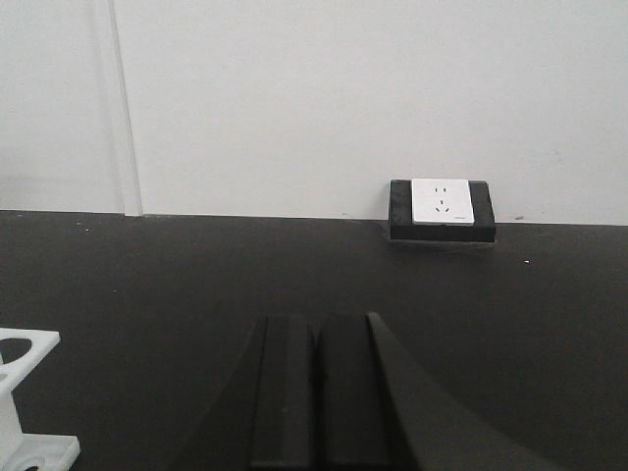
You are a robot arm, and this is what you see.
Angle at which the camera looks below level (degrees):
22
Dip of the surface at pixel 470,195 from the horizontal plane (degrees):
37
